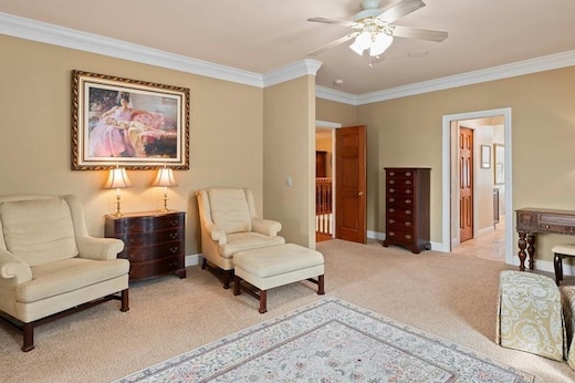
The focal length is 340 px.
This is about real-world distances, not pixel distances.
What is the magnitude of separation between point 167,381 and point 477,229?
6.26 m

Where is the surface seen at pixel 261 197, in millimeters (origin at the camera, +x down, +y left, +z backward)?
(89, 412, -5418)

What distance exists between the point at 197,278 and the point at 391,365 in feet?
8.53

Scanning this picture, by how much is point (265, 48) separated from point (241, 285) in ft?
9.00

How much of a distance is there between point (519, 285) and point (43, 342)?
3.58 m

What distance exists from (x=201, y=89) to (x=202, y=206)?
166 centimetres

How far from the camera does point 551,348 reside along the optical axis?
2318mm

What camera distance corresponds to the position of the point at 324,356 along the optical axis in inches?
95.2

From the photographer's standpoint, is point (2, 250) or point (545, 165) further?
point (545, 165)

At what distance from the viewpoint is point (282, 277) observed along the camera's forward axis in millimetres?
3300

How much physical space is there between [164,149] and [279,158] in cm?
162

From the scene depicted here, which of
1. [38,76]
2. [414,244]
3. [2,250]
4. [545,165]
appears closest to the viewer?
[2,250]

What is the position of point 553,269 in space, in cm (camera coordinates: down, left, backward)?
(99, -339, -426)

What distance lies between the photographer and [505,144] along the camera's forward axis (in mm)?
4704

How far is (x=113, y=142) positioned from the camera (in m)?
3.95

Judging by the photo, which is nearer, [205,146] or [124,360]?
[124,360]

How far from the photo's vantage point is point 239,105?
16.6 feet

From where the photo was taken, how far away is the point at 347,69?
478cm

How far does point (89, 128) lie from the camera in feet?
12.4

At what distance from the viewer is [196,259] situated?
4.77m

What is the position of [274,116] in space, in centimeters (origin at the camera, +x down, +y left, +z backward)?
(-115, 19, -512)

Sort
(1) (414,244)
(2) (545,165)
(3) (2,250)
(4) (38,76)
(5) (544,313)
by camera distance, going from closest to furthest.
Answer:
(5) (544,313) → (3) (2,250) → (4) (38,76) → (2) (545,165) → (1) (414,244)

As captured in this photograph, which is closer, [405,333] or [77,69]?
[405,333]
